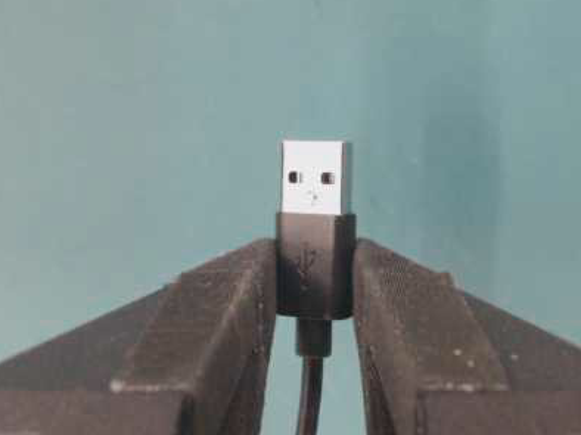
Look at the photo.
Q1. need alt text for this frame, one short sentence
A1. Two dark gripper fingers hold a black USB plug over a blue-green surface.

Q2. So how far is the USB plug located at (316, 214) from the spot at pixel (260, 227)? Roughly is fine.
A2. About 5 centimeters.

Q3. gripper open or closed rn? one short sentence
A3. It's closed around the object between its fingers.

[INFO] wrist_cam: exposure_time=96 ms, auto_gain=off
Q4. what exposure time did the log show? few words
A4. 96 ms

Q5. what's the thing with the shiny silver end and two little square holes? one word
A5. Plug

